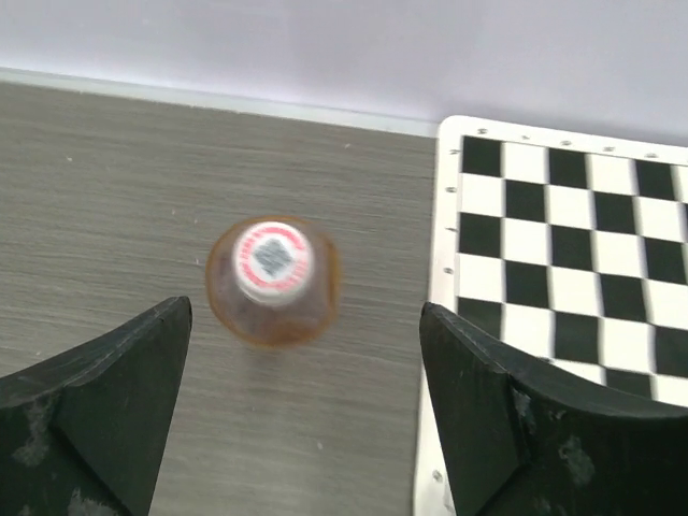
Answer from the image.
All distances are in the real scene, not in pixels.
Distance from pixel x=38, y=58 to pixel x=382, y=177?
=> ~33.8 cm
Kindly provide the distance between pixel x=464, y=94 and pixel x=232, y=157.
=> ~20.9 cm
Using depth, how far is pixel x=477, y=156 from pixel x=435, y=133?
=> ~4.2 cm
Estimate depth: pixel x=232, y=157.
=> ~40.0 cm
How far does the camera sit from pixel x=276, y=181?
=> ~39.5 cm
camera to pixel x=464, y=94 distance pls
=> ~40.9 cm
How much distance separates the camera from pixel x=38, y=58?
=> ~41.1 cm
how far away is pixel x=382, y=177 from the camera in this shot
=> ~40.3 cm
